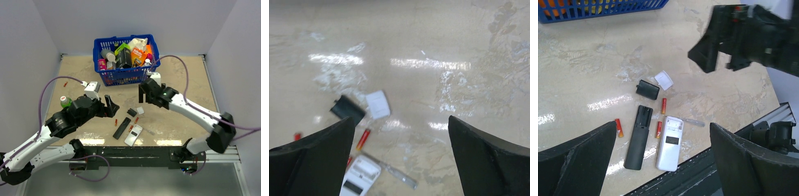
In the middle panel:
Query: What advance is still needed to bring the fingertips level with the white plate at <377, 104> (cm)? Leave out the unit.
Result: 10.3
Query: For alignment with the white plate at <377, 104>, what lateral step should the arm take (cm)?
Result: left 4.5
